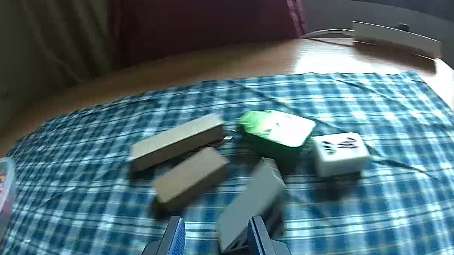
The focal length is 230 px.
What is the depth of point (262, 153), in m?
0.194
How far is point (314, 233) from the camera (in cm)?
13.9
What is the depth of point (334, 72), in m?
0.278
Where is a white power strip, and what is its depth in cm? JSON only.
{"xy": [365, 33], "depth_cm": 31.7}
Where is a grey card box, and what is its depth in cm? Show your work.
Position in the image: (205, 130)
Edges: (129, 159), (223, 123)
Apparent size = √((223 − 129)² + (159 − 123)²) = 101 px
Actual size ≈ 9.3 cm
Depth = focal length × actual size / apparent size = 230 × 9.3 / 101 = 21.2 cm
